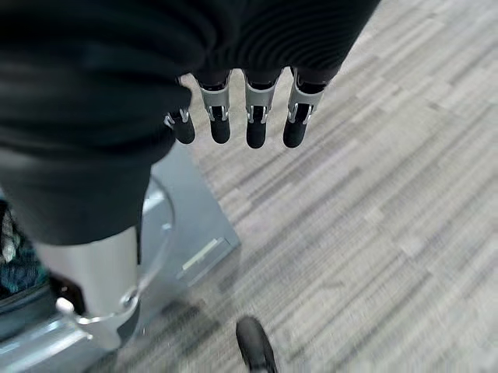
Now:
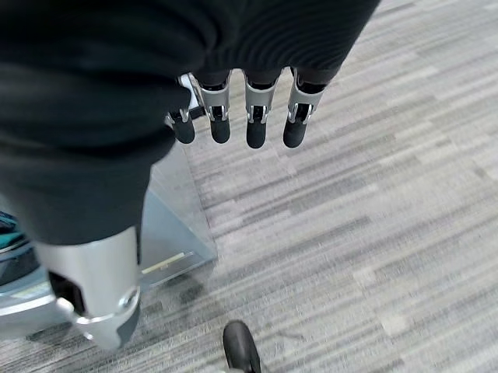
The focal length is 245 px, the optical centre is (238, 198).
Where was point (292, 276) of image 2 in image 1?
[313, 235]
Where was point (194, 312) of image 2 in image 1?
[237, 296]
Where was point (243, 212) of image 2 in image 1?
[250, 196]
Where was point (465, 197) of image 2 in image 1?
[429, 129]
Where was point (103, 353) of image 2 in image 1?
[160, 365]
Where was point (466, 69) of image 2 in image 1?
[393, 31]
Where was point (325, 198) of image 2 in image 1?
[317, 163]
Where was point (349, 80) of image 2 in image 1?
hidden
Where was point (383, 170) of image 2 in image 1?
[356, 127]
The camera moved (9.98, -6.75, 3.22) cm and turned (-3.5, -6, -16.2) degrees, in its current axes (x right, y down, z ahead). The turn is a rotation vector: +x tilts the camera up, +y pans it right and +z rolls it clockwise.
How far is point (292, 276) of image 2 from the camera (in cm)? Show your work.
Same point in image 1: (313, 235)
Lens distortion: small
Without the rotation = (313, 235) rotated by (3.5, 6, 16.2) degrees = (329, 245)
Disparity in x = 329 − 292 = 37 px
Pixels from centre = 329 − 238 = 91 px
Depth = (focal length × move right − pixels from centre × move ahead) ÷ disparity = (245 × 9.98 − 91 × 3.22) ÷ 37 = (2445.1 − 293.02) ÷ 37 = 2152.08 ÷ 37 = 58.2 cm
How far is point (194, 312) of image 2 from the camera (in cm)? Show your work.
Same point in image 1: (237, 296)
Lens distortion: small
Without the rotation = (237, 296) rotated by (3.5, 6, 16.2) degrees = (237, 279)
Disparity in x = 237 − 194 = 43 px
Pixels from centre = 237 − 238 = -1 px
Depth = (focal length × move right − pixels from centre × move ahead) ÷ disparity = (245 × 9.98 − (-1) × 3.22) ÷ 43 = (2445.1 − (-3.22)) ÷ 43 = 2448.32 ÷ 43 = 56.9 cm
